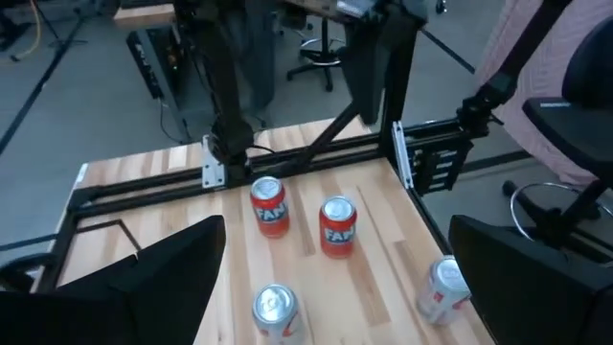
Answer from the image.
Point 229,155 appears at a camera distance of 0.64 meters.
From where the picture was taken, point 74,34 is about 3.22 meters away.
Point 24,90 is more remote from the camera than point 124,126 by 0.38 meters.
